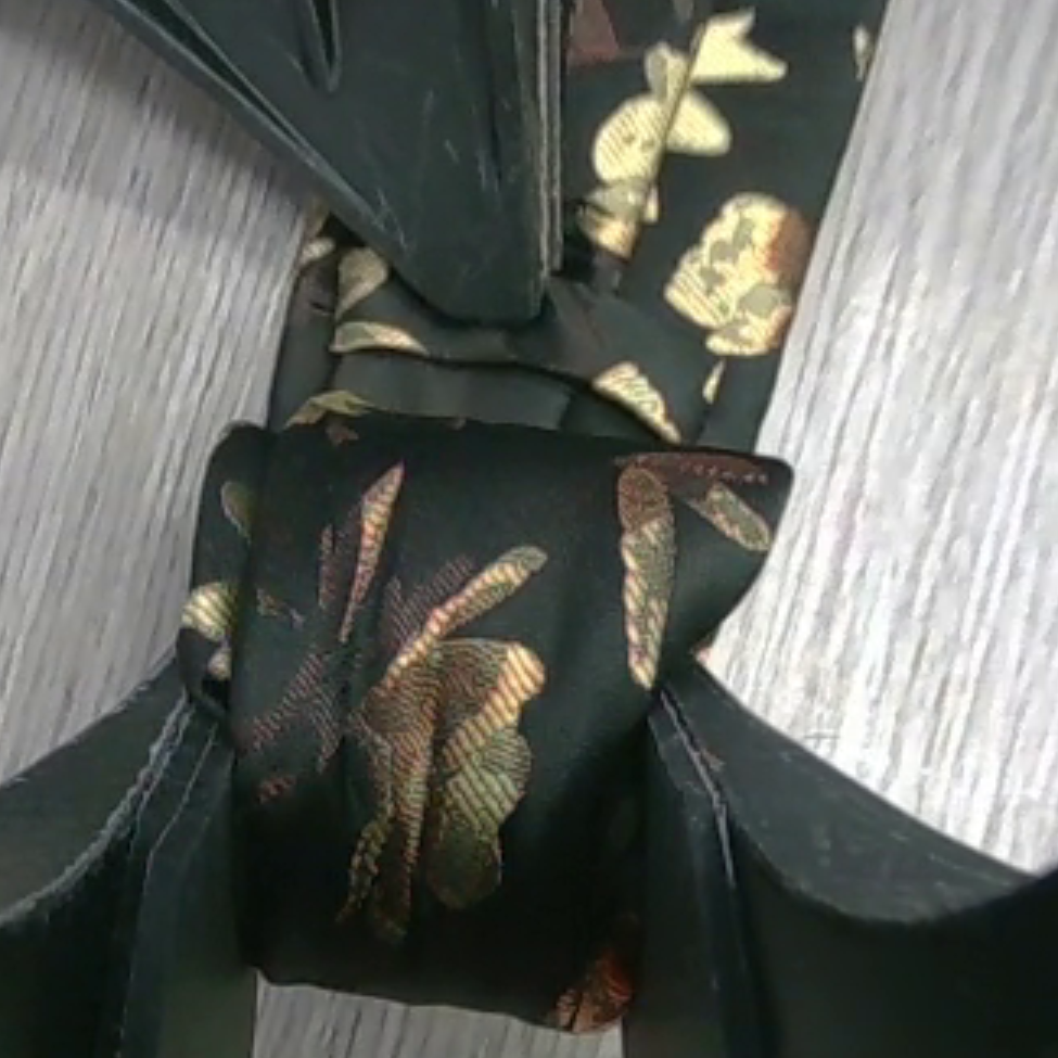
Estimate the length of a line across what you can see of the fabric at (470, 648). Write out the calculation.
True size ≈ 5.3 cm
Endpoints: (414, 999), (506, 427)
Apparent size = √((506 − 414)² + (999 − 427)²) = 579 px
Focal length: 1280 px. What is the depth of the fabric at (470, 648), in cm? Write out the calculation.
Depth = focal length × true size ÷ apparent size = 1280 × 5.3 ÷ 579 = 11.7 cm
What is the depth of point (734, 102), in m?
0.167
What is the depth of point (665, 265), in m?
0.164
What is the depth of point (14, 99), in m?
0.176
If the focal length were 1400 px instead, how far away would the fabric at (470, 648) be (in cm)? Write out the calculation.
Depth = focal length × true size ÷ apparent size = 1400 × 5.3 ÷ 579 = 12.8 cm
